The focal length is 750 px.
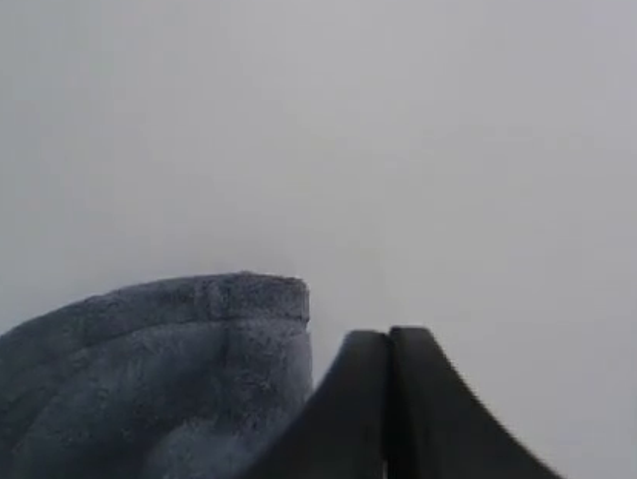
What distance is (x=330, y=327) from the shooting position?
1.041 ft

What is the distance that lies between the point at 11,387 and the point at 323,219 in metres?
0.14

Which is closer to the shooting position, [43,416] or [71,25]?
[43,416]

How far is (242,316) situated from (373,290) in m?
0.06

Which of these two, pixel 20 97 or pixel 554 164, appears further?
pixel 20 97

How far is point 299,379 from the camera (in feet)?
0.94

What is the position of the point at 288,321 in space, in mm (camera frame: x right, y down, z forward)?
(-11, 31, 291)

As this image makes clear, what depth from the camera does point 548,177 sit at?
303 millimetres

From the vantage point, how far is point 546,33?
30.9 cm

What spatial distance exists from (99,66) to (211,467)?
0.19 metres

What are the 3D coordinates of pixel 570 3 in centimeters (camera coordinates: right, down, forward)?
(10.5, -9.9, 30.9)

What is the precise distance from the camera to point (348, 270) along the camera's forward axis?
319 millimetres

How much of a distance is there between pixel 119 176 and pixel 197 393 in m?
0.11

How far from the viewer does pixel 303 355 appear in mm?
290

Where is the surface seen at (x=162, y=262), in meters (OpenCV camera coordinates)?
(-0.068, 0.010, 0.342)

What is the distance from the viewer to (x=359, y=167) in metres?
0.32

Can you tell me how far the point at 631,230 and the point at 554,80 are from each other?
0.07 meters

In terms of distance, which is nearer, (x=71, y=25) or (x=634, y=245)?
(x=634, y=245)

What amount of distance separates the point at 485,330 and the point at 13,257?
21.4 centimetres

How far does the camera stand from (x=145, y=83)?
349mm

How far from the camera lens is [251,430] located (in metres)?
0.29
